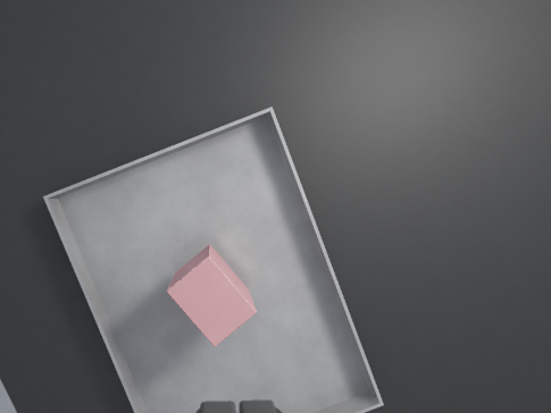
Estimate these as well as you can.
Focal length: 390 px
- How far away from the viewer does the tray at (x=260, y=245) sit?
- 40.0 centimetres
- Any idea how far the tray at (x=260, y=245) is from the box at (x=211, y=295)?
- 9.9 centimetres
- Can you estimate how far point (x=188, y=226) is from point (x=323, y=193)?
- 14.4 centimetres
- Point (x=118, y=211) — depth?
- 37.5 centimetres
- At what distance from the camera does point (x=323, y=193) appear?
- 41.3 centimetres
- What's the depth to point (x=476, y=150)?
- 43.8 centimetres
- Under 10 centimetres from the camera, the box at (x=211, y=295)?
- no
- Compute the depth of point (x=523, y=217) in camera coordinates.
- 44.9 centimetres
